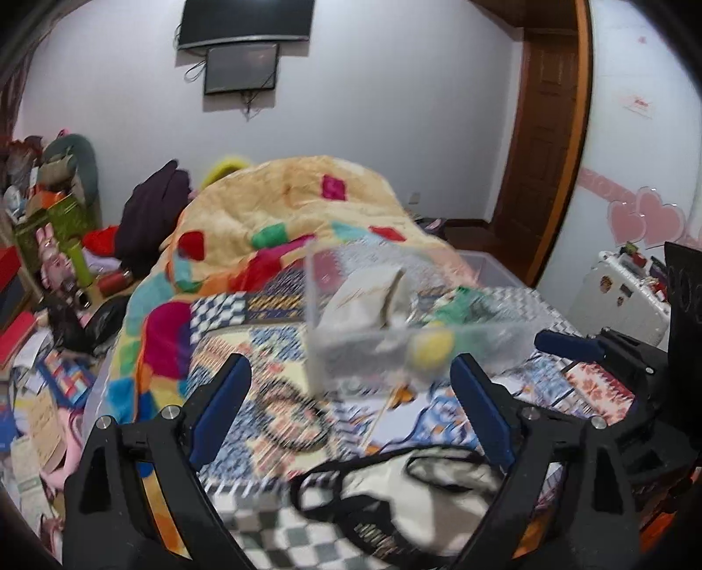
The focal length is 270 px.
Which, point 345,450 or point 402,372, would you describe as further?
point 402,372

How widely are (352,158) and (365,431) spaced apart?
1683 millimetres

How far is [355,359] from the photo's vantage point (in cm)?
19.6

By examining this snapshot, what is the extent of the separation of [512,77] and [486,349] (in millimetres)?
2524

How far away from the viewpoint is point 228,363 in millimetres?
97

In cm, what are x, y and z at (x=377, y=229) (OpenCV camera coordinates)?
(6.9, -14.7, 72.8)

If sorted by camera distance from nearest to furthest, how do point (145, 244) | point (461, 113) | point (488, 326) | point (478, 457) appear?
point (478, 457), point (488, 326), point (145, 244), point (461, 113)

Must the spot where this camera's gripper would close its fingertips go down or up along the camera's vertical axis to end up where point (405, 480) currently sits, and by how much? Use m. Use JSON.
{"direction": "down", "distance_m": 0.096}

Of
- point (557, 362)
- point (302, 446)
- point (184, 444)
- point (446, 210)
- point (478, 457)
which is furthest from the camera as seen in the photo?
point (446, 210)

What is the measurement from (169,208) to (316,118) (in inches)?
42.73

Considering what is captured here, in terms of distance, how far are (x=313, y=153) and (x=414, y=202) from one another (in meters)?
0.867

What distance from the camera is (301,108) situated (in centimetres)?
130.0

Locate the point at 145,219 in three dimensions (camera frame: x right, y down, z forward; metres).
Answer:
(-0.623, -0.193, 0.619)

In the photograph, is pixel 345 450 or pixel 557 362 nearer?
pixel 345 450

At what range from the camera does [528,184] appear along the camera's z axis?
1734 millimetres

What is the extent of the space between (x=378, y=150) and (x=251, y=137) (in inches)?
32.09

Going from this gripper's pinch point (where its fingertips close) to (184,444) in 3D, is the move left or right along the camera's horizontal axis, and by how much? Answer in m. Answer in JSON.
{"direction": "left", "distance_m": 0.048}

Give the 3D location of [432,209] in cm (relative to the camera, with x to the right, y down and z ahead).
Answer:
(65.1, -59.6, 206.6)

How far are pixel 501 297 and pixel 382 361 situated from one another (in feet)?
0.701

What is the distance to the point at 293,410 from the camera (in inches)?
7.90

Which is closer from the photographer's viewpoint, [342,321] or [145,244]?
[342,321]

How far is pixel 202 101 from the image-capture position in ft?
3.473

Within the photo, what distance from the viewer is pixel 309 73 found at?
1181 mm

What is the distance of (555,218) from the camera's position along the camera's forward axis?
3.442 feet

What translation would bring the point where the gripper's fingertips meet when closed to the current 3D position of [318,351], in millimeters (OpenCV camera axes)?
(-23, 13, 53)

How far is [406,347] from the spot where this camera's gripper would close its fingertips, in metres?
0.083

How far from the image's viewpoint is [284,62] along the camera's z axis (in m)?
1.092
